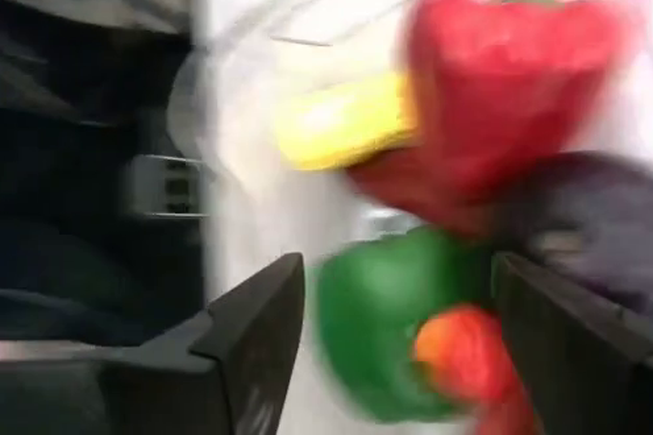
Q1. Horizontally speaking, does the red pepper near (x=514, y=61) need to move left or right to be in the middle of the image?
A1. left

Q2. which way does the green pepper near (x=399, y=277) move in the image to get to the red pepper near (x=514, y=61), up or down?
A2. up

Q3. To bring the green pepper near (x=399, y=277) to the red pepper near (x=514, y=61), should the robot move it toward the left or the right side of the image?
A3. right

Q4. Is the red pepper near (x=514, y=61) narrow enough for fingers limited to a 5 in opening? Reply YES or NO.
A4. YES

